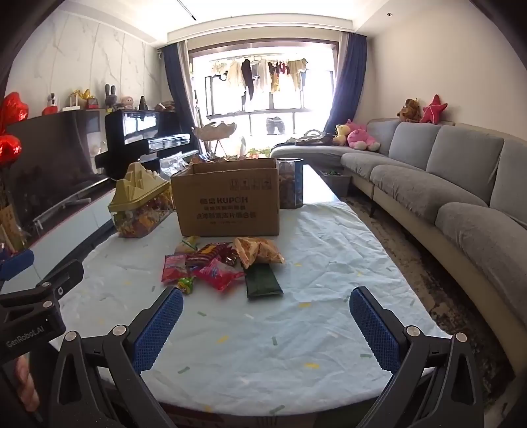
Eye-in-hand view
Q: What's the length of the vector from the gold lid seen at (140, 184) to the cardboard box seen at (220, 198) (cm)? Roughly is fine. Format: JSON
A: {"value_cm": 27}
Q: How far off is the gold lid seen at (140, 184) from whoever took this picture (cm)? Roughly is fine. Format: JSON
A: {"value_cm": 48}
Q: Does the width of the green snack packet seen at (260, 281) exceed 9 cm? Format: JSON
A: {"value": false}
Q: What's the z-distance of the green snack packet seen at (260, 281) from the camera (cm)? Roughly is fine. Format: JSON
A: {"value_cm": 30}
